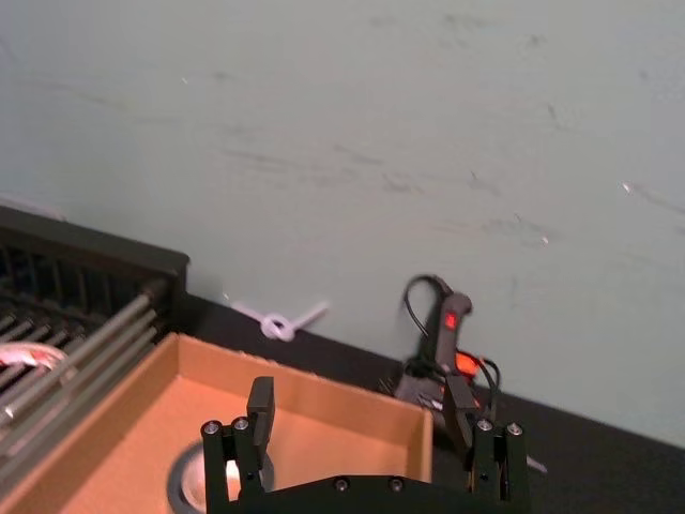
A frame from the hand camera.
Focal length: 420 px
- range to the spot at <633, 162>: 281 mm
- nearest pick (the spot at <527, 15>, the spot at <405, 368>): the spot at <527, 15>
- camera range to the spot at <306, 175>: 353 mm
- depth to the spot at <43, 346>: 308 mm
